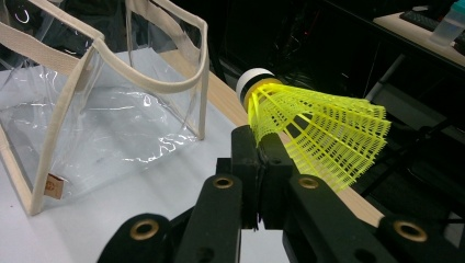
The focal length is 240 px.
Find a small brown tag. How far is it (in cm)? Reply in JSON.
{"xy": [53, 186], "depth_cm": 26.4}
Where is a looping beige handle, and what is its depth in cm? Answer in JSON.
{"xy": [147, 80], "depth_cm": 17.7}
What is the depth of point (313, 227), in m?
0.055
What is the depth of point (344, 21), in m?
0.873
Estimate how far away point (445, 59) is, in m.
0.712
